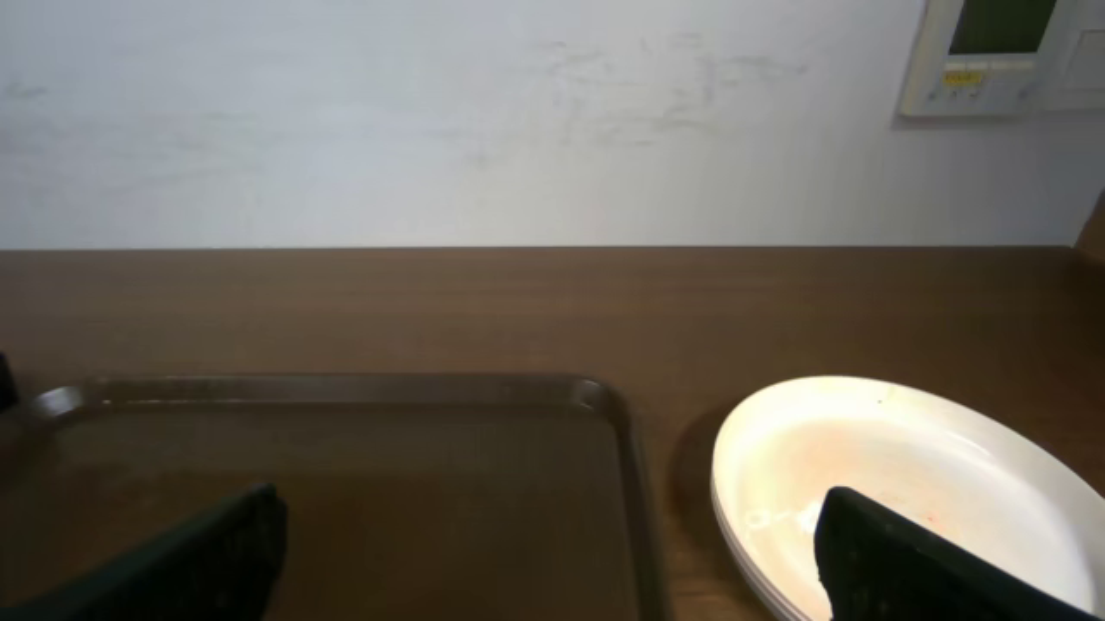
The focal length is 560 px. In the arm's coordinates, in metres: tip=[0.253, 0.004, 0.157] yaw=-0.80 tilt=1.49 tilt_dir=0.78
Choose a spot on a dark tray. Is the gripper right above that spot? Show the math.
Dark tray: pixel (458, 480)
Going straight down, the gripper lands: below the picture
Gap right in the picture ≈ -0.056 m
Gap up in the picture ≈ 0.166 m
Picture right, in the arm's axes = (cos(yaw), sin(yaw)) = (cos(-0.80), sin(-0.80)) = (0.697, -0.717)
Picture up, in the arm's axes = (-sin(yaw), cos(yaw)) = (0.717, 0.697)
Move = gap right · picture right + gap up · picture up = -0.056 · (0.697, -0.717) + 0.166 · (0.717, 0.697) = (0.080, 0.156) m
Target = tip + move = (0.253, 0.004) + (0.080, 0.156) = (0.333, 0.160) m
Length of the move = √(0.080² + 0.156²) = 0.175 m
Lined up (within 0.02 m)? 0.175 ≥ 0.02, so no
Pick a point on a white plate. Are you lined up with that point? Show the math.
White plate: pixel (865, 433)
Going straight down, the gripper lands: below the picture
Gap right in the picture ≈ 0.185 m
Gap up in the picture ≈ 0.189 m
Picture right, in the arm's axes = (cos(yaw), sin(yaw)) = (cos(-0.80), sin(-0.80)) = (0.697, -0.717)
Picture up, in the arm's axes = (-sin(yaw), cos(yaw)) = (0.717, 0.697)
Move = gap right · picture right + gap up · picture up = 0.185 · (0.697, -0.717) + 0.189 · (0.717, 0.697) = (0.264, -0.001) m
Target = tip + move = (0.253, 0.004) + (0.264, -0.001) = (0.517, 0.003) m
Length of the move = √(0.264² + (-0.001)²) = 0.264 m
Lined up (within 0.02 m)? 0.264 ≥ 0.02, so no
